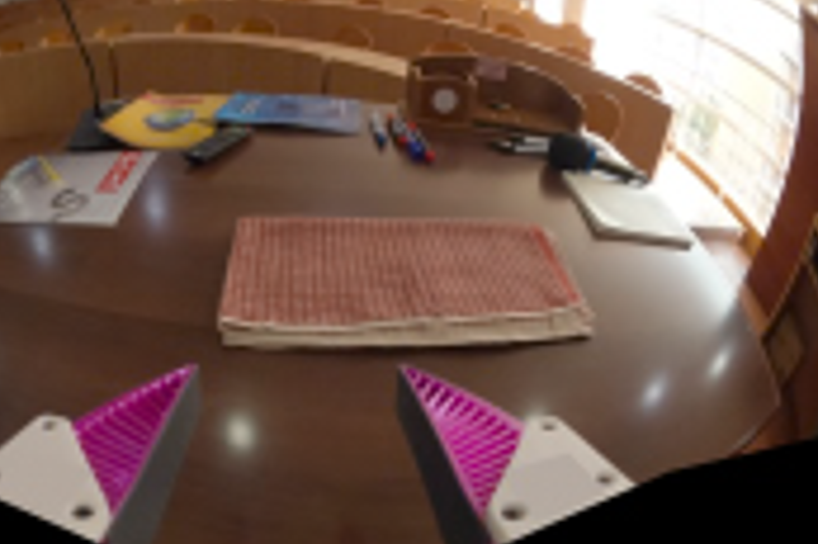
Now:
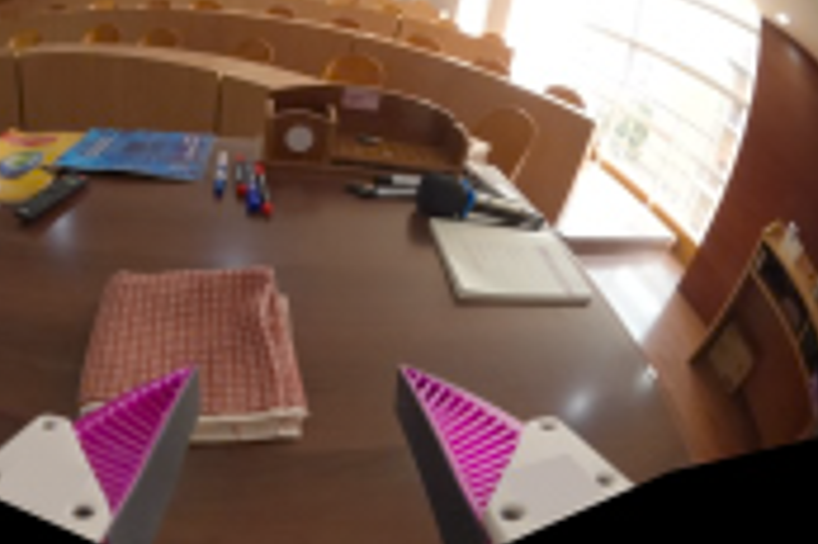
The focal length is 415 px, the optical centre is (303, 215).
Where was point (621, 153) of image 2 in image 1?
[694, 145]
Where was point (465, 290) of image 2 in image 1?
[603, 224]
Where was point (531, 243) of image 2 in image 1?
[644, 197]
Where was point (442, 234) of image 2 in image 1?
[574, 182]
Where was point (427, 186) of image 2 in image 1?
[557, 144]
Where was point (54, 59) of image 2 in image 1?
[151, 46]
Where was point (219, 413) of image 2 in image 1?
[443, 307]
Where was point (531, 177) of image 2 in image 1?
hidden
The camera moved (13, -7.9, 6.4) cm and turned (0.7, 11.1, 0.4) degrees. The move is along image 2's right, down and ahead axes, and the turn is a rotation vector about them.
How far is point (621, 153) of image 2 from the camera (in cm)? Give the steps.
Match in image 1: (694, 145)
Lens distortion: too large to triangulate
Depth by eye: about 377.2 cm
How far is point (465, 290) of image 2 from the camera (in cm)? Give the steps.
Match in image 1: (603, 224)
Lens distortion: too large to triangulate
Depth by eye: about 51.2 cm
